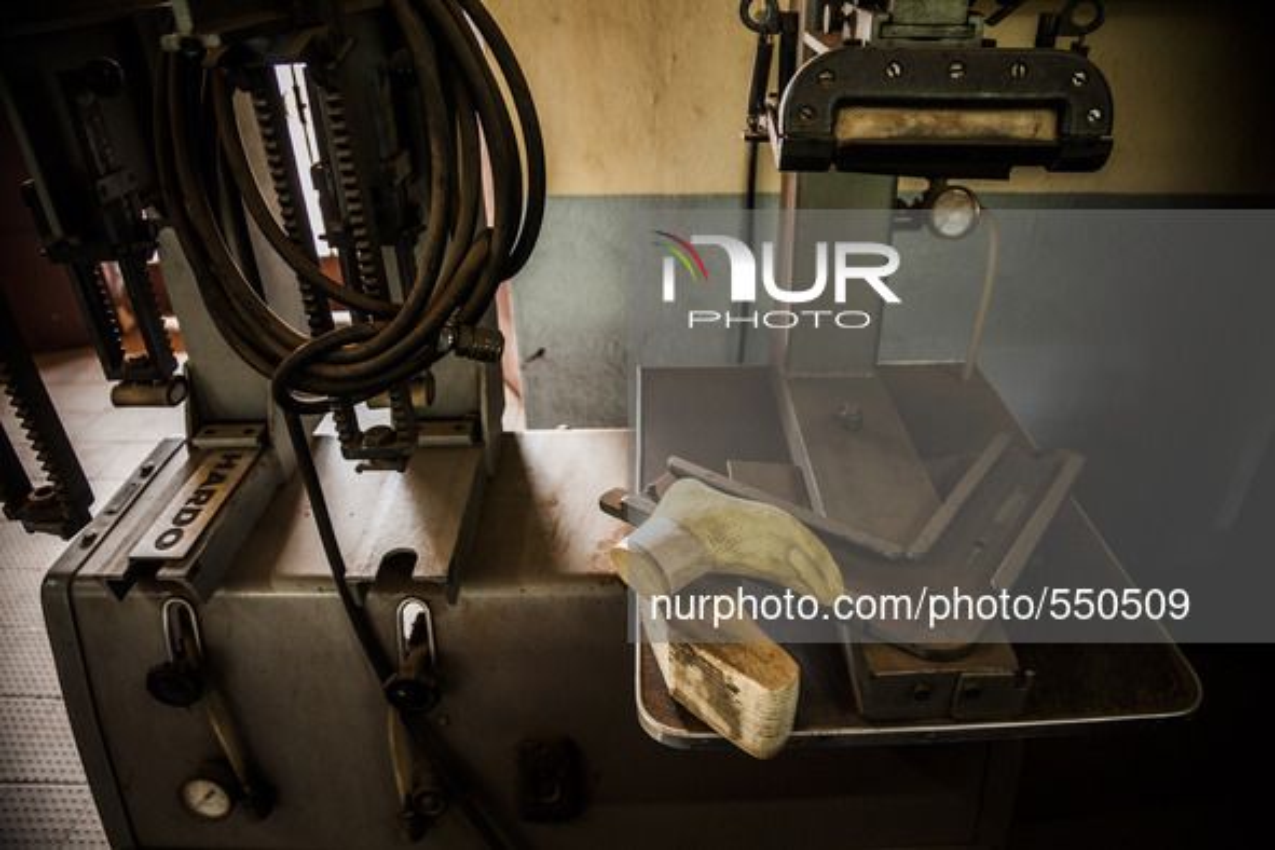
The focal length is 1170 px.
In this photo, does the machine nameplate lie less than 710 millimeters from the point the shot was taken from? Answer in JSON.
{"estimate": false}
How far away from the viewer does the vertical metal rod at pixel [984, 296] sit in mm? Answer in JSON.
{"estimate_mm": 1073}
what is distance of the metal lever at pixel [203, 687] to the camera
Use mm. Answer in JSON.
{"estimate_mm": 1034}
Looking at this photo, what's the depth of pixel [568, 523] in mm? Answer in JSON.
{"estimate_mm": 1099}
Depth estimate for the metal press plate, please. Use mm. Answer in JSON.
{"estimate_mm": 835}
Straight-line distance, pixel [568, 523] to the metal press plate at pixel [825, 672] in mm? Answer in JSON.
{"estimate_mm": 341}
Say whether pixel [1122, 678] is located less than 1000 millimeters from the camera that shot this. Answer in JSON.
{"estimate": true}
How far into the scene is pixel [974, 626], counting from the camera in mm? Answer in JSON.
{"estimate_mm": 812}
